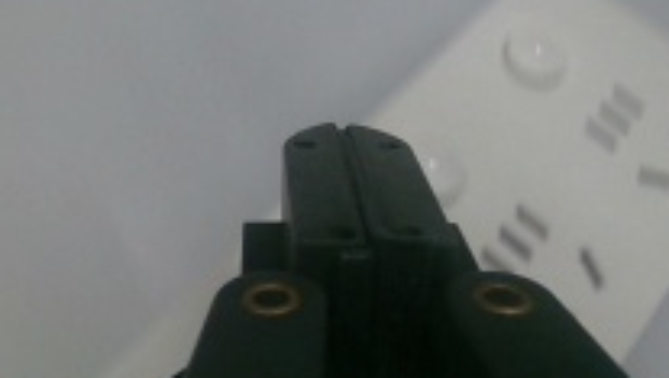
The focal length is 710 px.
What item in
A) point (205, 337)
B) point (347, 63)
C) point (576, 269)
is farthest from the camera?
point (347, 63)

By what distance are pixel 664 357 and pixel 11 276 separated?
15.2cm

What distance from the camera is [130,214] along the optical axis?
163 millimetres

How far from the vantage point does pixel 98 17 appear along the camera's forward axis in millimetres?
184

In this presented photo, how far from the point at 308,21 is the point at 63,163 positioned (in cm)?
7.9

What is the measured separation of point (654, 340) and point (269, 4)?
13.1 cm

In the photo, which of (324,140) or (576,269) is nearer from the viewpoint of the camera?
(324,140)

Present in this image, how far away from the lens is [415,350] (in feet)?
0.255

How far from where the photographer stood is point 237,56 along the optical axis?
0.188 metres

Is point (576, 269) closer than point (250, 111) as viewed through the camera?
Yes

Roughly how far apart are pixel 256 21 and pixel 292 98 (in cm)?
2.7

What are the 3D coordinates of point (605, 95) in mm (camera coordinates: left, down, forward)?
(-62, -22, 166)

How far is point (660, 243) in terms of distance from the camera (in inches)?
5.98

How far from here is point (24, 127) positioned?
166 mm

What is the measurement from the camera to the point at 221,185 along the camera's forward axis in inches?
6.73

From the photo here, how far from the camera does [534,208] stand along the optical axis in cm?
15.0

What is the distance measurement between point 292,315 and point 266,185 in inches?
4.14

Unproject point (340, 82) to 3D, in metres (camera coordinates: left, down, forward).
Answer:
(-0.001, -0.029, 0.191)

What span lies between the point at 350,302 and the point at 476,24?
0.362ft

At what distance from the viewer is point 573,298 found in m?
0.142

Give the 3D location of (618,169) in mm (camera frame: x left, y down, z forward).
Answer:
(-61, -5, 158)

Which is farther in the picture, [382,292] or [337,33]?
[337,33]

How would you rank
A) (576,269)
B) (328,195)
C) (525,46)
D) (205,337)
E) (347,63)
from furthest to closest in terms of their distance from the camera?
(347,63) → (525,46) → (576,269) → (328,195) → (205,337)
